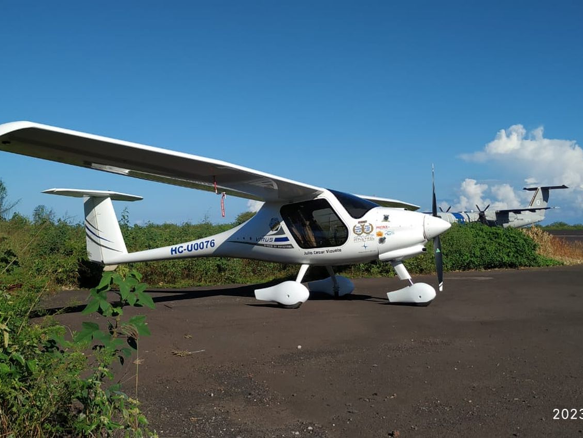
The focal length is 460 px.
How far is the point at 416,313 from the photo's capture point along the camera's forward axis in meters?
8.46

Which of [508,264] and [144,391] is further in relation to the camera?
[508,264]

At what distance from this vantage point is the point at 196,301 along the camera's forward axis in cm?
1073

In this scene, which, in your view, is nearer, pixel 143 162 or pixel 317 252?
pixel 143 162

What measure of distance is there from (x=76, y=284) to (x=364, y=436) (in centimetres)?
1290

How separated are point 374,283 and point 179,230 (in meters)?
7.71

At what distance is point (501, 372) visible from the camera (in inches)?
190

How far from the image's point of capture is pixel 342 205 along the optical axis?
9.70 m

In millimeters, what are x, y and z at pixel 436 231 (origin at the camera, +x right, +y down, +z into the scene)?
(2876, 243, 9053)

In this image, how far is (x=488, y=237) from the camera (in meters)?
17.3

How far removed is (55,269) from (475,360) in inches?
177

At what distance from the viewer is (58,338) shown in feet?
9.78

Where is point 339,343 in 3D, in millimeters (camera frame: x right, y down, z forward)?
(659, 1716, 6331)

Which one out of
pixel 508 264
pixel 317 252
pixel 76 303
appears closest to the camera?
pixel 76 303

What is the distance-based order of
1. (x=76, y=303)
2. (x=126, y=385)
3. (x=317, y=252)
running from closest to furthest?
(x=76, y=303) → (x=126, y=385) → (x=317, y=252)

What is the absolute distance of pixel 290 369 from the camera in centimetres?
518

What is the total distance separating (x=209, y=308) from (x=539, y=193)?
5131 cm

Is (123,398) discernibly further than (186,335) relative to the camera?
No

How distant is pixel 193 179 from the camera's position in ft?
31.7

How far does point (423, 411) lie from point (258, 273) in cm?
1229

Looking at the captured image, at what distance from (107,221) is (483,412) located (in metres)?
9.94

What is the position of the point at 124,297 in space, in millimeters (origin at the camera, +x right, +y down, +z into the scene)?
(-978, 460, 2731)

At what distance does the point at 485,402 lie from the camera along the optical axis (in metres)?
3.99
